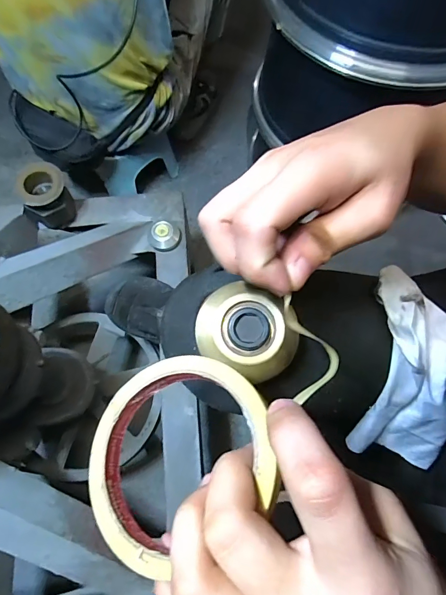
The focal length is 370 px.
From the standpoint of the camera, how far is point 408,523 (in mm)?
156

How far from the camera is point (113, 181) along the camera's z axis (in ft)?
3.202

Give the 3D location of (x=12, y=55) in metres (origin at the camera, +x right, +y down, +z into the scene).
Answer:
(-0.364, -0.416, 0.635)

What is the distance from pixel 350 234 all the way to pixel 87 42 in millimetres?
629

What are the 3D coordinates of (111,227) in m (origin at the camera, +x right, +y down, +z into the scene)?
(-0.216, -0.135, 0.712)

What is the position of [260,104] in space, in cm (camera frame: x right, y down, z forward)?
(8.0, -41.6, 79.5)

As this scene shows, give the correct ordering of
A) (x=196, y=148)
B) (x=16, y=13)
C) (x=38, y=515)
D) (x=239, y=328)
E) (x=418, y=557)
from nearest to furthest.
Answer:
1. (x=418, y=557)
2. (x=239, y=328)
3. (x=38, y=515)
4. (x=16, y=13)
5. (x=196, y=148)

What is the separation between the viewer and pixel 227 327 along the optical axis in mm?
221

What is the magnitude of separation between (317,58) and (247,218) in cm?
55.8

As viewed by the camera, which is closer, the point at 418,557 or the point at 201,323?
the point at 418,557

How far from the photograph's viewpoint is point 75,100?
72.2cm

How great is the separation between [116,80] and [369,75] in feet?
1.428

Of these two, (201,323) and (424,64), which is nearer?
(201,323)

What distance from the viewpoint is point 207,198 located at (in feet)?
3.608

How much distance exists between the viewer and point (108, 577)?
52.2 cm

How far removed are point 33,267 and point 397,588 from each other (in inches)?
23.69

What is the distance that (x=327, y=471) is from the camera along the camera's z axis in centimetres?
12.4

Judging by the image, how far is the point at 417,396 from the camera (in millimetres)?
308

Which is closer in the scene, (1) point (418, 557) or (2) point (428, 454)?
(1) point (418, 557)

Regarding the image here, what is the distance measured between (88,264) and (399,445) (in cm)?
53.9

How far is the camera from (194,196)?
109.0cm

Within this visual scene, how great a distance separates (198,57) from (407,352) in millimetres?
793

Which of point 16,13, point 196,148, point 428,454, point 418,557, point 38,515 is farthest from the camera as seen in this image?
point 196,148
